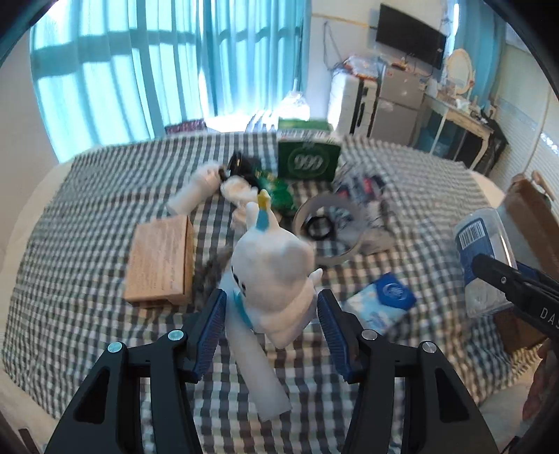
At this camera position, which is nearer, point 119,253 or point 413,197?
point 119,253

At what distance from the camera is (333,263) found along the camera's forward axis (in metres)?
0.24

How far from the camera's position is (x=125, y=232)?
0.26 metres

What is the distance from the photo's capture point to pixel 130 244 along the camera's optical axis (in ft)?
0.81

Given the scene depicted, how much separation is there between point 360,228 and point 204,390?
0.24 meters

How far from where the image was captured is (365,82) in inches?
42.95

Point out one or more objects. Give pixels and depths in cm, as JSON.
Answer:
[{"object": "white bottle", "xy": [196, 192], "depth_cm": 27.1}, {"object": "checkered cloth", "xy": [87, 196], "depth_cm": 30.3}, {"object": "wooden block", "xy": [161, 258], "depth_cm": 20.5}, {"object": "white plush toy", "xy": [276, 265], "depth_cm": 10.1}, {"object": "tape roll", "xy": [328, 231], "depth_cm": 26.6}, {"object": "blue tissue pack", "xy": [379, 302], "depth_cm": 18.7}]

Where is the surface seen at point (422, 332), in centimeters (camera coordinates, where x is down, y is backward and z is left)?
(10.6, -18.3, -17.2)

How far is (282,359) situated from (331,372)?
49 millimetres

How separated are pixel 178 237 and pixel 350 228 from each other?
7.76 inches

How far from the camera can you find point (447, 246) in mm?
240

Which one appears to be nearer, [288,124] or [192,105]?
[288,124]

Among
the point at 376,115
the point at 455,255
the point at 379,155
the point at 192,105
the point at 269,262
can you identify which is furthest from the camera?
the point at 192,105

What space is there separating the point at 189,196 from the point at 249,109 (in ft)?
6.14

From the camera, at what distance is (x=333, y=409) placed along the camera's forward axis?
0.15m

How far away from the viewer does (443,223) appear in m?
0.27

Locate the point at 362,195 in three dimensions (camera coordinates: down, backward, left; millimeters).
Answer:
(-55, -245, -112)

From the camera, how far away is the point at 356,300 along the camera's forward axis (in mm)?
194
